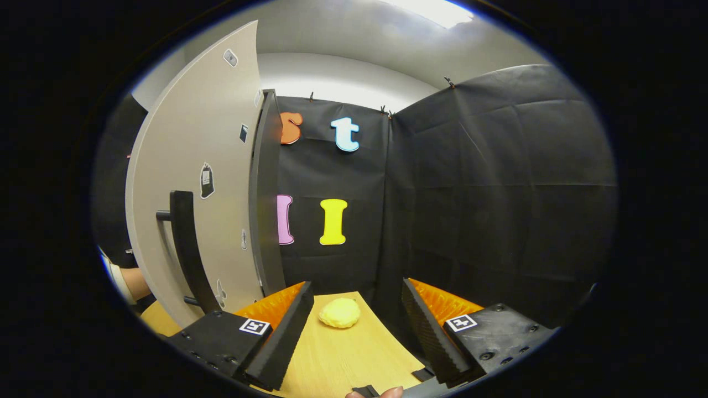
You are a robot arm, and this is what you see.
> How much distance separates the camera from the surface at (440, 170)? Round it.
Roughly 68 centimeters.
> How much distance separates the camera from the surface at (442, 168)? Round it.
Roughly 67 centimeters.
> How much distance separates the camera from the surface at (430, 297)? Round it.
Roughly 10 centimeters.
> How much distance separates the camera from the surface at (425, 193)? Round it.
Roughly 75 centimeters.
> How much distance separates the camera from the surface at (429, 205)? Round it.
Roughly 74 centimeters.
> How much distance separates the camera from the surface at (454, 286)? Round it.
Roughly 59 centimeters.
